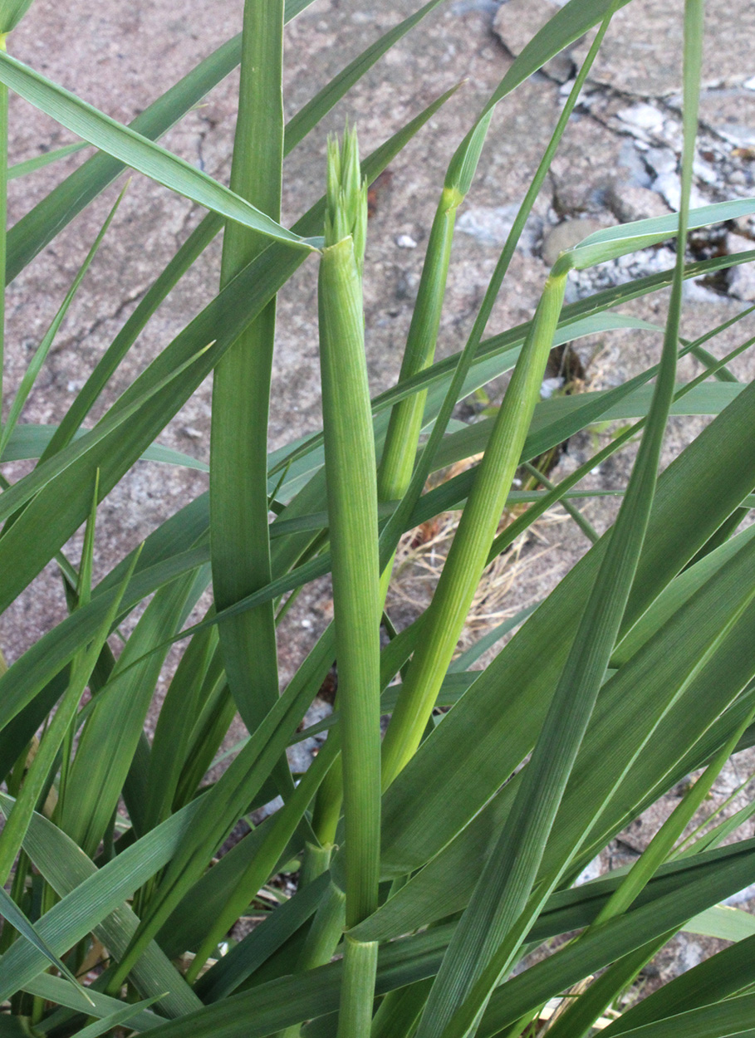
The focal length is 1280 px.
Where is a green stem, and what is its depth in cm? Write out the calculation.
Position in the image: (471, 539)
Edge pixels: (388, 784), (562, 277)
Size in the image = sqrt((562 - 388)**2 + (784 - 277)**2) = 536 px
Real size ~ 14.0 cm
Distance = focal length * real size / size in the image = 1280 * 14.0 / 536 = 33.4 cm
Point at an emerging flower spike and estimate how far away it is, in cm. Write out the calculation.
Position in the image: (345, 196)
Edge pixels: (347, 127), (360, 275)
Size in the image = sqrt((360 - 347)**2 + (275 - 127)**2) = 149 px
Real size ~ 3.1 cm
Distance = focal length * real size / size in the image = 1280 * 3.1 / 149 = 26.6 cm
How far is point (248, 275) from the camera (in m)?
0.37
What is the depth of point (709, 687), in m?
0.33
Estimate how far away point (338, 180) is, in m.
0.27
